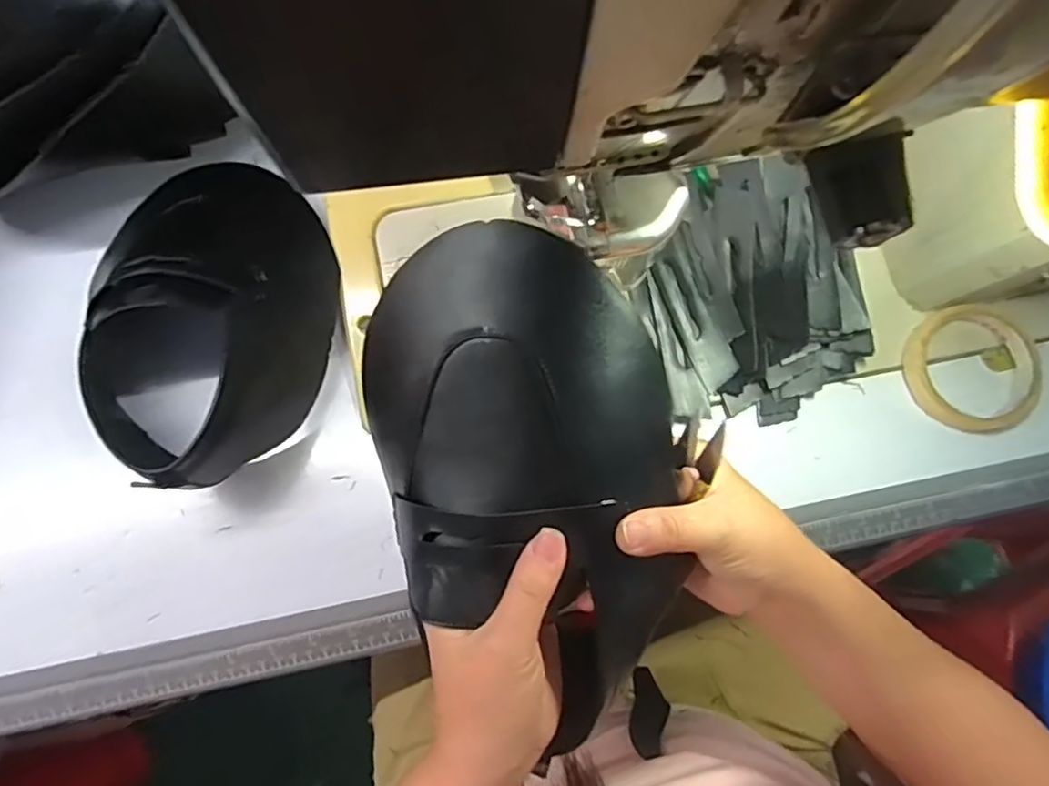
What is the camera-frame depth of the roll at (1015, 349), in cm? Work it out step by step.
Opposite edges: (901, 368), (1041, 368)
Actual size across the line of sight ≈ 9.6 cm
Size in the image = 1041 − 901 = 140 px
Focal length ≈ 640 px
Distance from the camera = focal length × actual size ÷ size in the image = 640 × 9.6 ÷ 140 = 43.9 cm
